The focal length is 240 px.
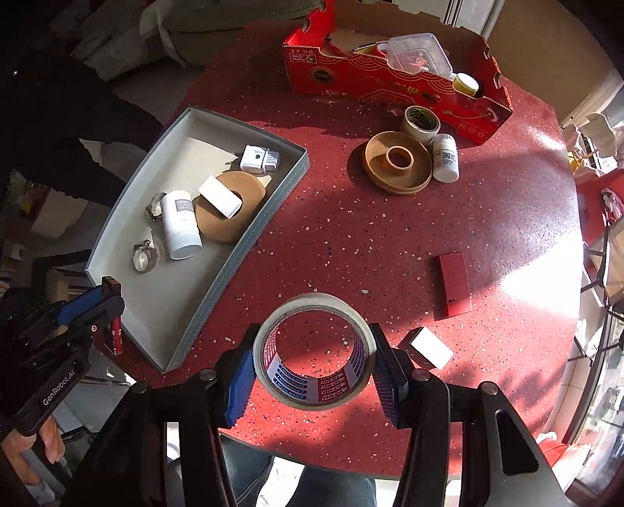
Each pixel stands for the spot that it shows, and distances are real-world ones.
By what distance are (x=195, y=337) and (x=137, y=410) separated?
8.06 inches

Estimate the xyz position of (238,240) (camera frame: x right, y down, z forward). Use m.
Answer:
(-0.077, -0.027, 0.239)

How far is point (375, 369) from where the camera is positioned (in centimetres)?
9.3

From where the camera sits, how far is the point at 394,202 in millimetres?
254

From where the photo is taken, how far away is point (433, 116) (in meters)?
0.236

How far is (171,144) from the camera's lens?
0.897ft

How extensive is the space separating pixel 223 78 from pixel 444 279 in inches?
18.20

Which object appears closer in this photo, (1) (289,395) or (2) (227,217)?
(1) (289,395)

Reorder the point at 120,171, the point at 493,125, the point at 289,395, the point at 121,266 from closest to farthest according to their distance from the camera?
the point at 289,395
the point at 493,125
the point at 121,266
the point at 120,171

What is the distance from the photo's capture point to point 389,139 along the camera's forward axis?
254mm

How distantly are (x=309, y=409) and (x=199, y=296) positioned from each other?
202mm

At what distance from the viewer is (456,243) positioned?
0.244 metres

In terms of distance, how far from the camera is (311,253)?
0.251 metres

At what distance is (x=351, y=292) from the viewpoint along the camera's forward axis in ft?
0.802

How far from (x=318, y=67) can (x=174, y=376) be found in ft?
1.394

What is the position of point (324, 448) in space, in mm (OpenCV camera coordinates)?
(12, 211, 221)

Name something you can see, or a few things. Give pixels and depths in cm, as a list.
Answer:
- desk (351, 242): 25.0 cm
- tape roll (314, 351): 23.9 cm

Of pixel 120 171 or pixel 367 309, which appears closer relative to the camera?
pixel 367 309
